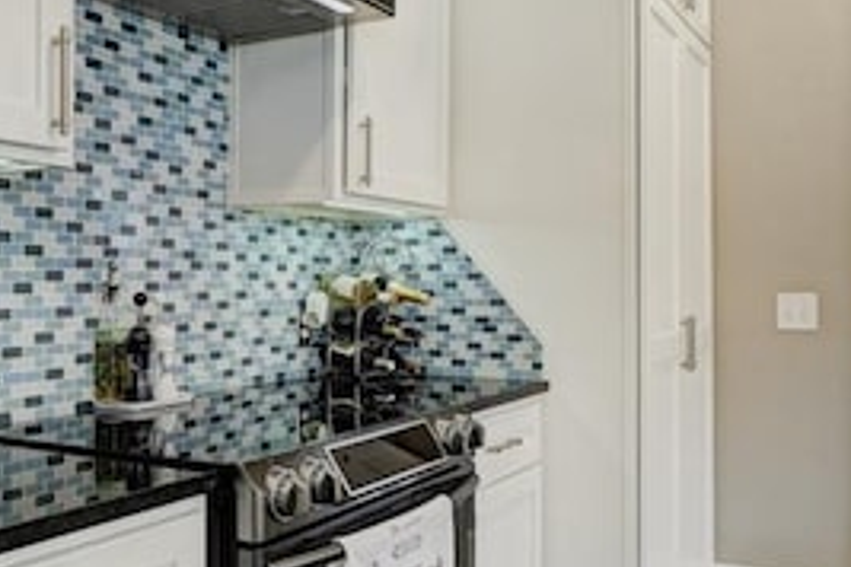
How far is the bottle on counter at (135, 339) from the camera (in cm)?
208.8
